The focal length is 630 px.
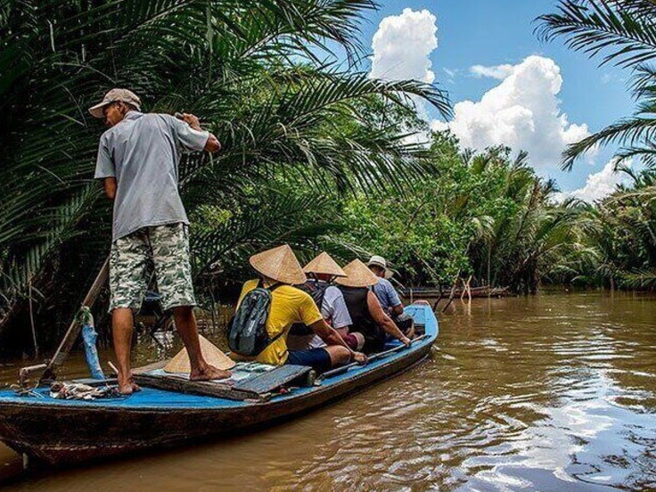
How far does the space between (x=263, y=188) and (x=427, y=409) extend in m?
4.32

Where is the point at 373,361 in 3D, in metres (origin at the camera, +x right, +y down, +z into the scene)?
(0.45, 1.14, 6.24)

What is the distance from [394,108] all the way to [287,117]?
2726mm

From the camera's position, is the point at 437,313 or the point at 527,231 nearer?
the point at 437,313

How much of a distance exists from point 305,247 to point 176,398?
5.10 m

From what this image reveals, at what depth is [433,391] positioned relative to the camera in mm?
6051

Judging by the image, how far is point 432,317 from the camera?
932 cm

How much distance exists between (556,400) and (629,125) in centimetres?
661

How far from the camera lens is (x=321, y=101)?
7285 mm

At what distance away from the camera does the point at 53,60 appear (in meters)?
5.41

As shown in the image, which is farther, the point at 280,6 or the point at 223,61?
the point at 223,61

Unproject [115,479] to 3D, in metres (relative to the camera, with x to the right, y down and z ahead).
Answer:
(-1.18, 1.30, 3.51)

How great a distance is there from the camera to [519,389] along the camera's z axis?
19.8 feet

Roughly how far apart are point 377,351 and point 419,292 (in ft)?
51.9

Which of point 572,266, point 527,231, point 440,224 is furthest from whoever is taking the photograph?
point 572,266

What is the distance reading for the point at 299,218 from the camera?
8.63m

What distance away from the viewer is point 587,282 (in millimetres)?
33313

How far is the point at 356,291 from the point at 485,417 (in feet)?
7.21

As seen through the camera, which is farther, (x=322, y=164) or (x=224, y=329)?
(x=224, y=329)

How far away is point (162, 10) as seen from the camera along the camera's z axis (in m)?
5.49

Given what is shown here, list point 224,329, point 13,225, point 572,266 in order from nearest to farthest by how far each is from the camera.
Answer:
point 13,225 → point 224,329 → point 572,266

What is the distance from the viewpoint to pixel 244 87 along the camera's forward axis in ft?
26.8

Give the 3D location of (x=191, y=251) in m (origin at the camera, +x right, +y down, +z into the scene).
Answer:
(-1.73, 0.07, 8.00)
